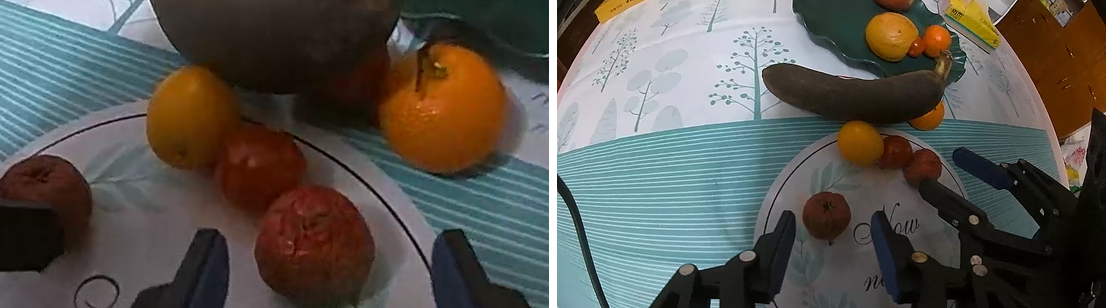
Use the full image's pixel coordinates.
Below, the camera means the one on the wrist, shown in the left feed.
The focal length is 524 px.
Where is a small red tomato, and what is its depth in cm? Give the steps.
Location: (261, 168)
Endpoints: (219, 191), (292, 138)
Size in pixels = sqrt((292 - 219)^2 + (191 - 138)^2) = 90 px
Real size ≈ 2.7 cm
Distance = focal length * real size / size in pixels = 524 * 2.7 / 90 = 15.7 cm
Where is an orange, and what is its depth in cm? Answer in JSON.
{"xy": [443, 108], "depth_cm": 14.7}
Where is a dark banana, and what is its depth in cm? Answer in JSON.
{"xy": [277, 22], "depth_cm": 14.0}
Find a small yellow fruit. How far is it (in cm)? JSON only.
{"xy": [191, 116], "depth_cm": 15.5}
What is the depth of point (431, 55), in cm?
15.3
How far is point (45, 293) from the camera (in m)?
0.149
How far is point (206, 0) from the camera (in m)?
0.167
